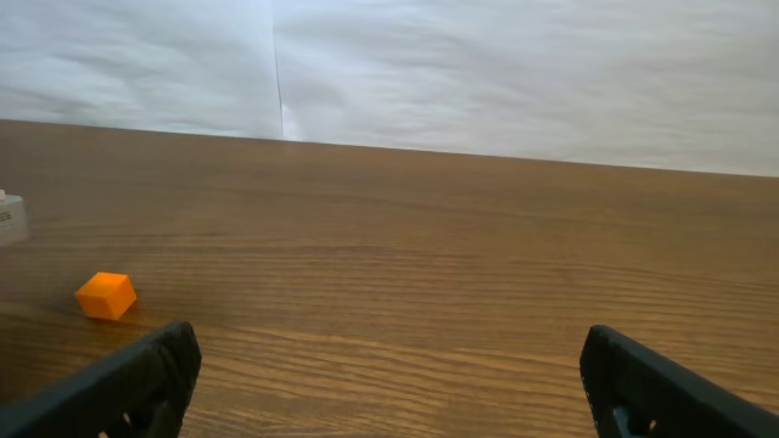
Operator: How much more forward travel do the fingers need to be level with the small orange cube?
a. 0.29 m b. 0.10 m c. 0.17 m
Robot: c
Operator: How far left/right must the TCP travel to sit in line with the small orange cube?
a. left: 0.23 m b. right: 0.23 m
Robot: a
